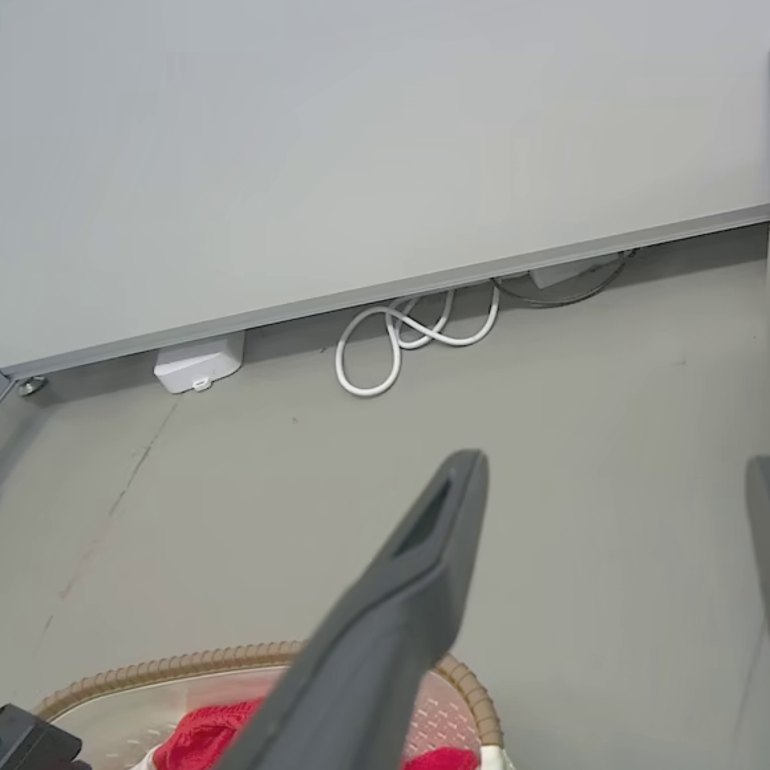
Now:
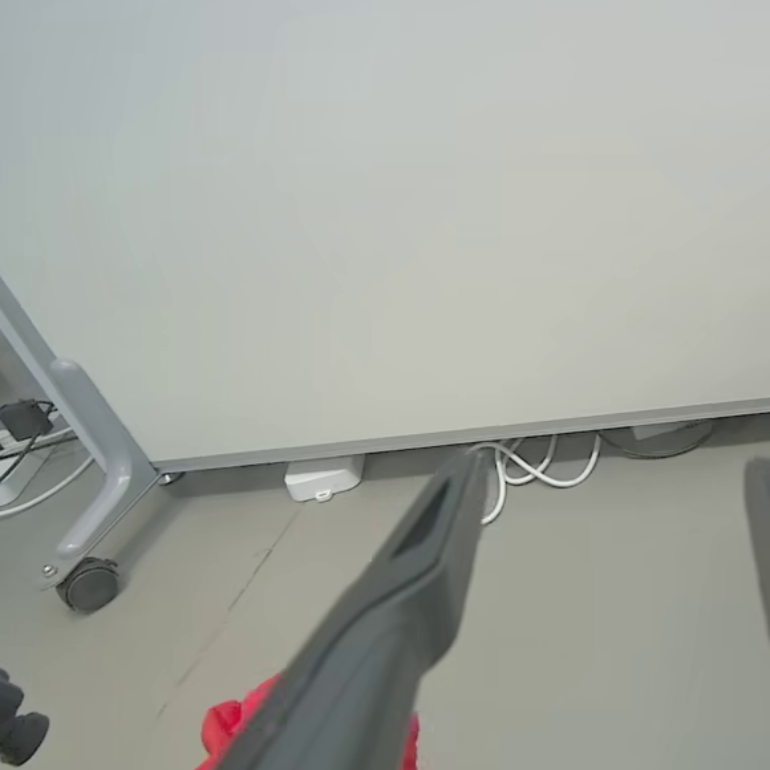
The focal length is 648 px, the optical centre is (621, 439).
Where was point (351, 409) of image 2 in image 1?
[207, 280]
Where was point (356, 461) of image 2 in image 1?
[233, 341]
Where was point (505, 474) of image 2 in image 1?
[398, 340]
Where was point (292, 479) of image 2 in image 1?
[163, 369]
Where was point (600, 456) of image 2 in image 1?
[500, 308]
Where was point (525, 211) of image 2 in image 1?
[358, 8]
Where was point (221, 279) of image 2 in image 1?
[13, 134]
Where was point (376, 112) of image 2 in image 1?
out of view
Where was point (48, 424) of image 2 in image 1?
out of view
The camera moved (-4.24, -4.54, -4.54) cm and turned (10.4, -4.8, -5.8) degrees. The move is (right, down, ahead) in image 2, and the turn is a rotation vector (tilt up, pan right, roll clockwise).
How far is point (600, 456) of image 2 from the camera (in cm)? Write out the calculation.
Match in image 1: (500, 308)
Lens distortion: small
With the camera's turn undone = (500, 308) rotated by (-10.4, 4.8, 5.8) degrees = (565, 420)
Disparity in y = 420 - 456 = -36 px
Pixels from centre = 420 - 439 = -19 px
Depth = (focal length · move down - pixels from centre · move ahead) / disparity = (648 · (-4.54) - (-19) · (-4.54)) / (-36) = (-2941.92 - 86.26) / (-36) = -3028.18 / (-36) = 84.1 cm
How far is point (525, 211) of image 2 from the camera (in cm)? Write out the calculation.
Match in image 1: (358, 8)
Lens distortion: too large to triangulate
Depth ≈ 63.6 cm
